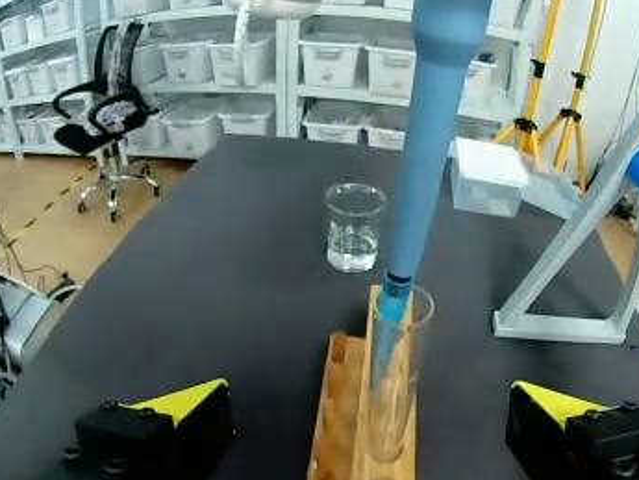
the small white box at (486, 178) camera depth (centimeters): 51.4
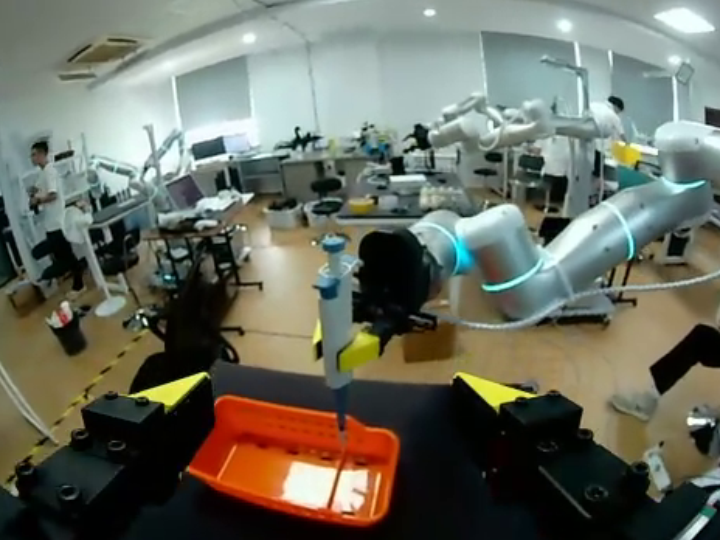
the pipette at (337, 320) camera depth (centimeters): 27.0
